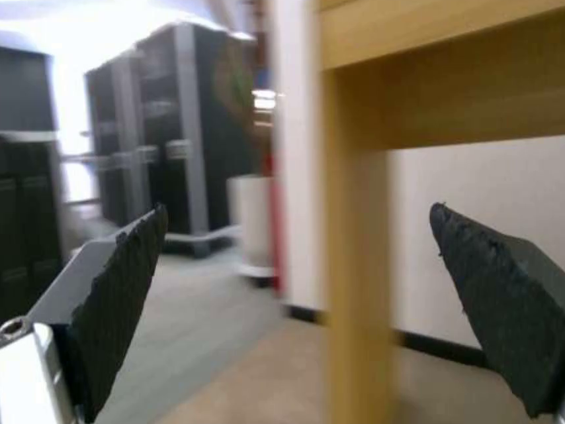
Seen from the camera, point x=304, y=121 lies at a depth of 51 in.
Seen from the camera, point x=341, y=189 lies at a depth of 21 in.
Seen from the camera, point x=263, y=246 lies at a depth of 71 in.
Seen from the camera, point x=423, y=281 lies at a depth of 44 in.
